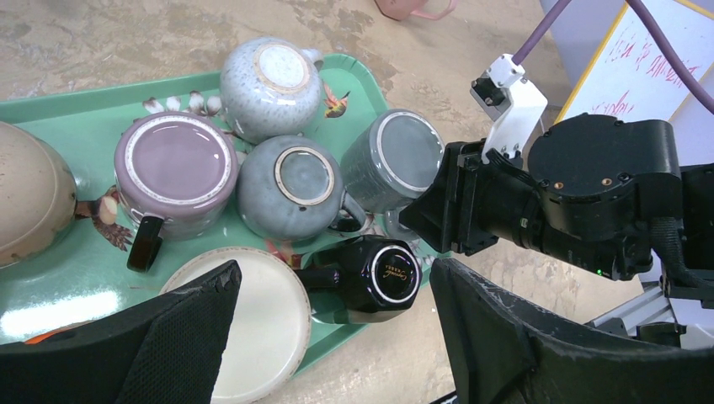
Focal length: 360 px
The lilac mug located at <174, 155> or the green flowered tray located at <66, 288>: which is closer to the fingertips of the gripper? the lilac mug
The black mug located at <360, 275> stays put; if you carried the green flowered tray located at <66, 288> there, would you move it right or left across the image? right
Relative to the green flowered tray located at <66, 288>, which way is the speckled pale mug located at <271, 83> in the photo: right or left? right
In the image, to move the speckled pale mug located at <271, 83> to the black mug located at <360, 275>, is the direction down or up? down
